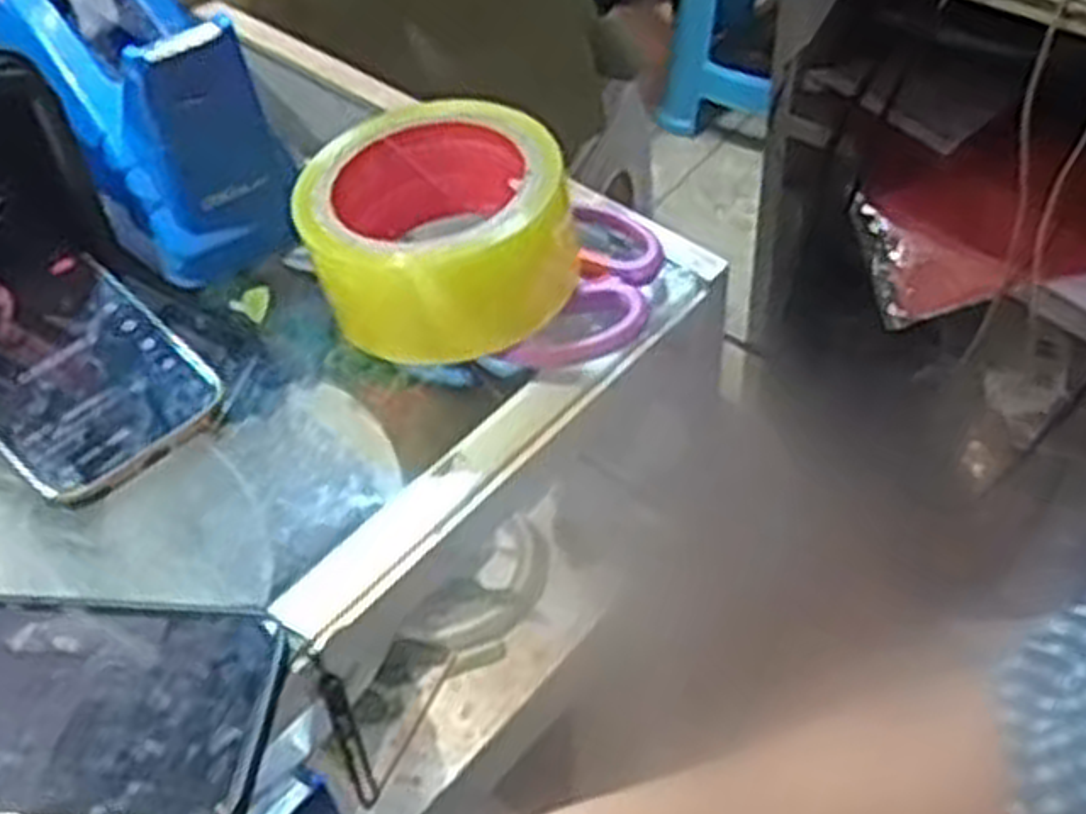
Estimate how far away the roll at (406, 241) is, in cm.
49.7
